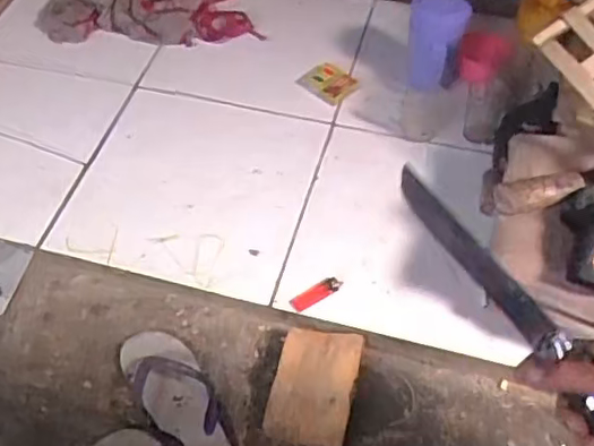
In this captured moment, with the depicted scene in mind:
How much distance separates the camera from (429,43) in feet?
3.650

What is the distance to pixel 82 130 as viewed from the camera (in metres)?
1.178

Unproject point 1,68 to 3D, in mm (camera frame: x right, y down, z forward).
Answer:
(-545, -285, 1195)

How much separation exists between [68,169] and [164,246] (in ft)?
0.780

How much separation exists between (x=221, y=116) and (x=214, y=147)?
7.2 centimetres

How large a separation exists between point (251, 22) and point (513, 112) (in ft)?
1.692

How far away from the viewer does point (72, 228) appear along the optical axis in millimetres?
1033

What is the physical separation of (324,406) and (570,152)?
20.03 inches

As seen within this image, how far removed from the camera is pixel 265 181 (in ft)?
3.684

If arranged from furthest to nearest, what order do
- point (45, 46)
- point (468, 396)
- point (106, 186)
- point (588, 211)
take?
point (45, 46) → point (106, 186) → point (468, 396) → point (588, 211)

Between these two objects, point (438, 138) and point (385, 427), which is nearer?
point (385, 427)

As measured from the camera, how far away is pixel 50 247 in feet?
3.355

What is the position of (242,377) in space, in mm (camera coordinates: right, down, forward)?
(-80, 227, 963)

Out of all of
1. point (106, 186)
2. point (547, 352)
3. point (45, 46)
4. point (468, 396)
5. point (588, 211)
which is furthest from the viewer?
point (45, 46)

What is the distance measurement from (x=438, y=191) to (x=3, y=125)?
0.776m

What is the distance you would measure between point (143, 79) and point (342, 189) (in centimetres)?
43.9

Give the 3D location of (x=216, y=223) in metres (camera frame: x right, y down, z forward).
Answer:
(-0.132, 0.001, 1.068)

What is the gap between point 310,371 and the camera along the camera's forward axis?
0.937m

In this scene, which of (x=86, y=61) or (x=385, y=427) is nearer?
(x=385, y=427)

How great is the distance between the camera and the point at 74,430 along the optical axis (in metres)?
0.926

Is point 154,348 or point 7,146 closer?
point 154,348

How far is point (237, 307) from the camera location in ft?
3.282

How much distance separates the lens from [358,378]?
3.051 feet
